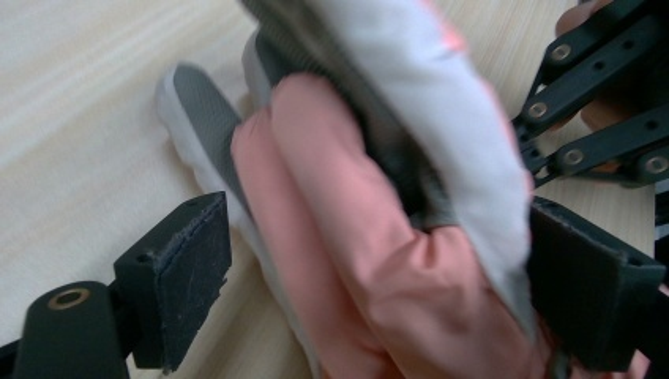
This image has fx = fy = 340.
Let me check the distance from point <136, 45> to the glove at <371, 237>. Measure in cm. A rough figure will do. 15
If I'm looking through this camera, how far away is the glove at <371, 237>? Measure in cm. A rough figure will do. 7
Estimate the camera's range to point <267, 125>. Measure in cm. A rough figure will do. 9
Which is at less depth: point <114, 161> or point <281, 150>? point <281, 150>
